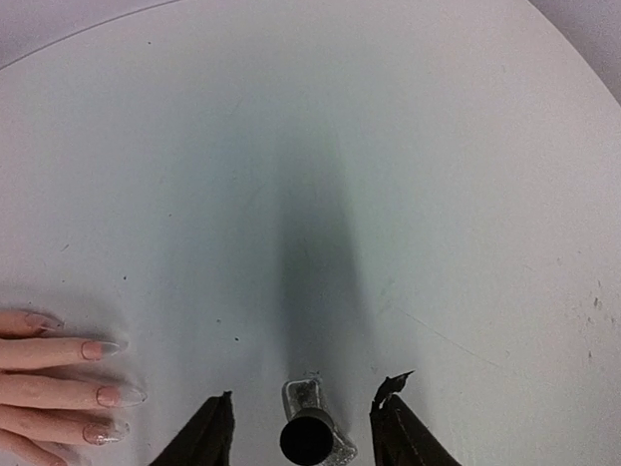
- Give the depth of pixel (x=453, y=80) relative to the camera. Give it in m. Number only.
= 0.238
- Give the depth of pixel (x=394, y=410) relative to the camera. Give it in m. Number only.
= 0.081
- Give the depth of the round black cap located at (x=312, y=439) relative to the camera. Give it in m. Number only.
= 0.069
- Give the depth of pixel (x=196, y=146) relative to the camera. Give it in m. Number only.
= 0.216
